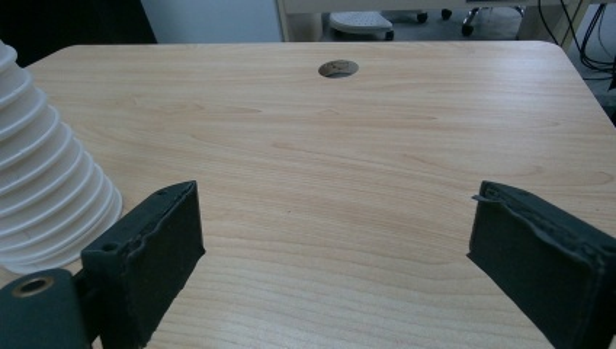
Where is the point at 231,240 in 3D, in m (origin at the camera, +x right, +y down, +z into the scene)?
(-0.052, 0.046, 0.219)

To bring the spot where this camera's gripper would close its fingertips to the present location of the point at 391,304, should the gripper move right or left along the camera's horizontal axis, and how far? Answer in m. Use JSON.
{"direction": "right", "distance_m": 0.038}

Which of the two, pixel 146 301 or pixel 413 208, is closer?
pixel 146 301

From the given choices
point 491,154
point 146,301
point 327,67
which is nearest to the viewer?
point 146,301

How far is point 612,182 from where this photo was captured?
0.709 ft

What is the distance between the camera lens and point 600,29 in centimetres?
122.4

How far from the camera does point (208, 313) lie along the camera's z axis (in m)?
0.183

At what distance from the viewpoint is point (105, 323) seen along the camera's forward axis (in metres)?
0.062

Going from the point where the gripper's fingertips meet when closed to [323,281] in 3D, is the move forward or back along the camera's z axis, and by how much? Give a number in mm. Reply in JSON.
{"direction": "forward", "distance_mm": 76}

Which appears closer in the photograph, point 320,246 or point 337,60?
point 320,246

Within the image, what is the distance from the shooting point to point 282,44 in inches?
18.59

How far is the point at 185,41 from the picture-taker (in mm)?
1713

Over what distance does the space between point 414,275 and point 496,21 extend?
220.5 cm

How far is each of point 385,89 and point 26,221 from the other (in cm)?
32.1

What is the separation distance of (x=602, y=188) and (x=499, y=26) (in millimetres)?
2018

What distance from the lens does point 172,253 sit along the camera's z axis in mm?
76

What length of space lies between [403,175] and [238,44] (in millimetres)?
371

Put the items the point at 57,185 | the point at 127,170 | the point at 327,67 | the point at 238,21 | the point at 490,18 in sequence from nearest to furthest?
the point at 57,185 < the point at 127,170 < the point at 327,67 < the point at 238,21 < the point at 490,18

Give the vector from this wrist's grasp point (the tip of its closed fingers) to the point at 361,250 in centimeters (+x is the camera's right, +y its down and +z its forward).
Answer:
(2.5, 4.2, 8.8)

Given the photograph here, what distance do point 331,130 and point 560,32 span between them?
1.417 meters

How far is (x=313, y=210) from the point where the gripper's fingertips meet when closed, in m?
0.120

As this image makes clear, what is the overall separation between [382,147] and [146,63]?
1.338 ft

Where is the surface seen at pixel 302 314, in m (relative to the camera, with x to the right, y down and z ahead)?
(-0.003, 0.078, 0.176)

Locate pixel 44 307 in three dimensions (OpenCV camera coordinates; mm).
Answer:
(-43, 22, 51)

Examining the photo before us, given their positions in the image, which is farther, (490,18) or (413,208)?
(490,18)

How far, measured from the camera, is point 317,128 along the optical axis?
304 millimetres

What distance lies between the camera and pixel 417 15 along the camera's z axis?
80.05 inches
